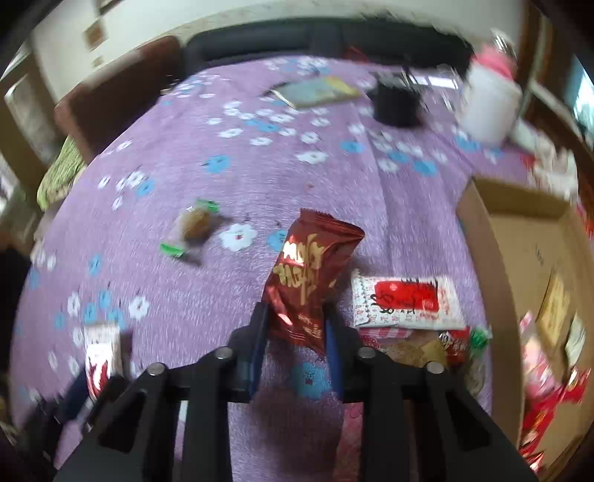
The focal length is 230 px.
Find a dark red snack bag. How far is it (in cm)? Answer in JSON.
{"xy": [320, 243], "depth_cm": 10.8}
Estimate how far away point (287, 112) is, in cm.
24.7
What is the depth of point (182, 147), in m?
0.224
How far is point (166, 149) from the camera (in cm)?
22.5
